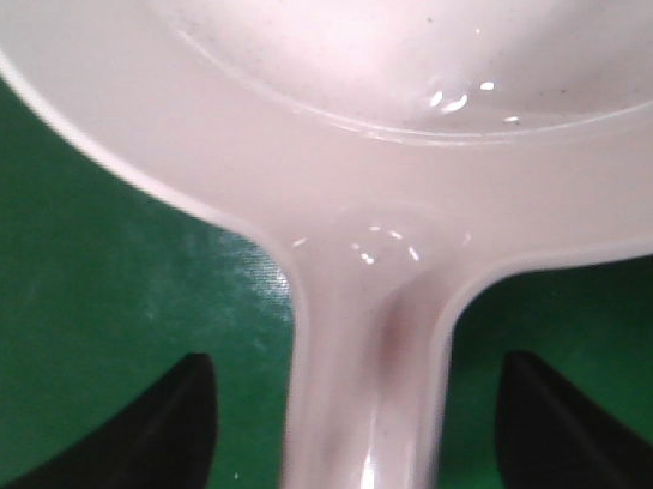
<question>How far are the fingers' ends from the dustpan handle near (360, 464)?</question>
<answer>1.5 cm</answer>
